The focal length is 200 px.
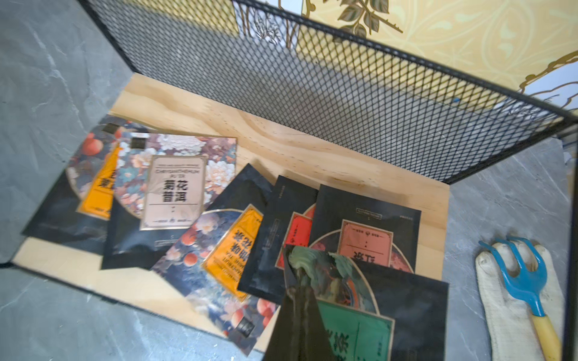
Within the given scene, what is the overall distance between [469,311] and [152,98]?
48.3 cm

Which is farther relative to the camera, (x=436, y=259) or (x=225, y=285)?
(x=436, y=259)

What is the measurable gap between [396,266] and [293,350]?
112 millimetres

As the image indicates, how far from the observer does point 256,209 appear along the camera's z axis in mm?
149

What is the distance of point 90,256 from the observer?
0.436 feet

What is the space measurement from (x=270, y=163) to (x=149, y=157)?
8.8 cm

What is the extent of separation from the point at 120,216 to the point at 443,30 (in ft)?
1.562

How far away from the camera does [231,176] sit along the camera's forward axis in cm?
15.6

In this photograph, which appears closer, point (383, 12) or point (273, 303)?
point (273, 303)

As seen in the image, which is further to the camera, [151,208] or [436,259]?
[436,259]

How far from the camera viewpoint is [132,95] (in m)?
0.166

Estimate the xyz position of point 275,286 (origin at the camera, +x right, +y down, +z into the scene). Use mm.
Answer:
(-14, 67, 139)

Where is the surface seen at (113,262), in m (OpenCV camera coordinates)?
(-0.117, 0.048, 0.130)

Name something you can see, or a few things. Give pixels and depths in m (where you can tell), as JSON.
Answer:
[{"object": "white glove", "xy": [500, 312], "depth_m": 0.309}, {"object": "green-printed tea bag", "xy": [353, 328]}]

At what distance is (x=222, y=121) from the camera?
169 millimetres

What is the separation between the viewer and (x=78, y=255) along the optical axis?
132 millimetres

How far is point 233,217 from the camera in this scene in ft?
0.477

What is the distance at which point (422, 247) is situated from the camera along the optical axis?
16.1cm
